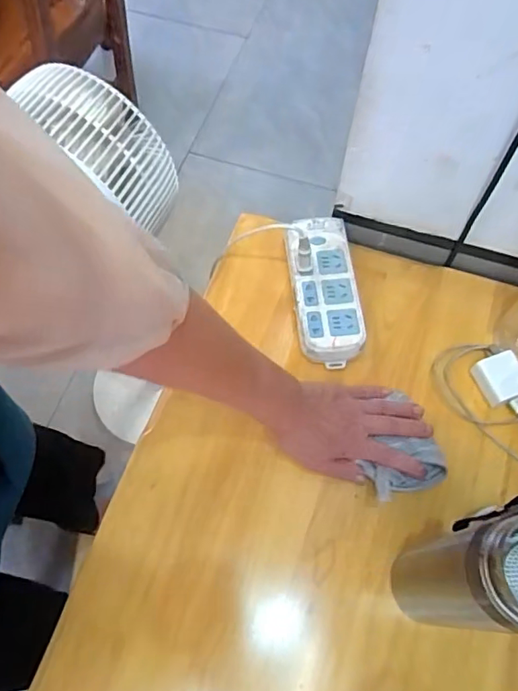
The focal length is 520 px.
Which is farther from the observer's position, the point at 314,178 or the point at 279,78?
the point at 279,78

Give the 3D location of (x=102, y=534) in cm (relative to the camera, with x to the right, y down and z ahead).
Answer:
(-16.0, 19.3, 50.9)

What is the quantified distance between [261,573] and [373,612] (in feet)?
0.372

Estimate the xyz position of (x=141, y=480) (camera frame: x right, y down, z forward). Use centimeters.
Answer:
(-12.6, 14.6, 54.3)

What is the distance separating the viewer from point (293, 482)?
54.7 cm

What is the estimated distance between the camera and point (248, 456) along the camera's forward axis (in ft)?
1.845

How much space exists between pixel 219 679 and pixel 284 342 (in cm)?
36.1

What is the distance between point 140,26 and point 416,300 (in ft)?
6.230

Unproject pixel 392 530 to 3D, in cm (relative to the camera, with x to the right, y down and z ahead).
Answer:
(13.6, 19.1, 52.4)

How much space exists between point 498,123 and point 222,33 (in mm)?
1856

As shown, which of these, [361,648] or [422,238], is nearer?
[361,648]

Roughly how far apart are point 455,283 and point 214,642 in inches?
19.48

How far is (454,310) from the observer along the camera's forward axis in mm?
649

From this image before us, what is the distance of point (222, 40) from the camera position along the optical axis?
2040 mm

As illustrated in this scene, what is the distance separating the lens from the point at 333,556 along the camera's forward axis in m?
0.508

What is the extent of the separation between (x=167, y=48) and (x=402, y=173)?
1.730m

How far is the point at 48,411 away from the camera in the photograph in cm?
126.1

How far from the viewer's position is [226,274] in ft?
2.209

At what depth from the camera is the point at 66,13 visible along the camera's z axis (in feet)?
4.732

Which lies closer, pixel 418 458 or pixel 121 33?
pixel 418 458

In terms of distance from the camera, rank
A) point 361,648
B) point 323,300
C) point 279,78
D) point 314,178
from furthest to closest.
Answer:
point 279,78, point 314,178, point 323,300, point 361,648

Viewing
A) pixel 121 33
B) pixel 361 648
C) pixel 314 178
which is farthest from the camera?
pixel 314 178

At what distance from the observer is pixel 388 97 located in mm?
520
